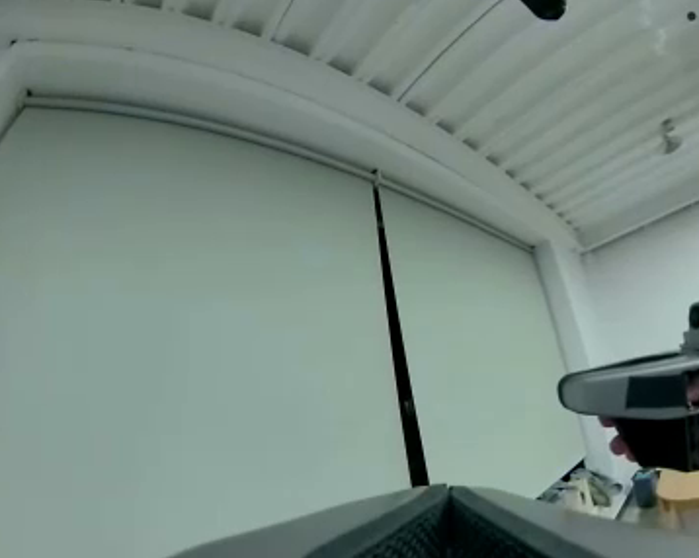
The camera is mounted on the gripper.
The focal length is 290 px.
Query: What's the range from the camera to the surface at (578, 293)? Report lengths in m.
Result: 2.235 meters
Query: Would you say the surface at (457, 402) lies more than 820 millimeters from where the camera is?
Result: yes
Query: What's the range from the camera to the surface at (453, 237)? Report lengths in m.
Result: 1.900 meters
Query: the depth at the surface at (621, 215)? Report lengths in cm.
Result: 238.8 centimeters
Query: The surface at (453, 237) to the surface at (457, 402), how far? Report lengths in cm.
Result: 110.7 centimeters
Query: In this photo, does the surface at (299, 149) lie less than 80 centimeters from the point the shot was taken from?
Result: no
